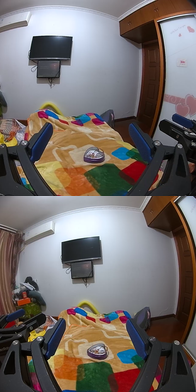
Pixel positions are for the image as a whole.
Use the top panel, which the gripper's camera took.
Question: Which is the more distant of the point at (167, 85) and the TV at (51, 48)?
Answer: TV at (51, 48)

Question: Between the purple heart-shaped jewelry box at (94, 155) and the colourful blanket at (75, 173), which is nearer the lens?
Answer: colourful blanket

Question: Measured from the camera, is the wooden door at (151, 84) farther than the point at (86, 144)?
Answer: yep

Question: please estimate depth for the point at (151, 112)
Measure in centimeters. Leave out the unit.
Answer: 185.0

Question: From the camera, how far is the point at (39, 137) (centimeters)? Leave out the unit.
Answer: 7.8

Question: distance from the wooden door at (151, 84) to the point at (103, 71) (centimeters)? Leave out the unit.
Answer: 113.8

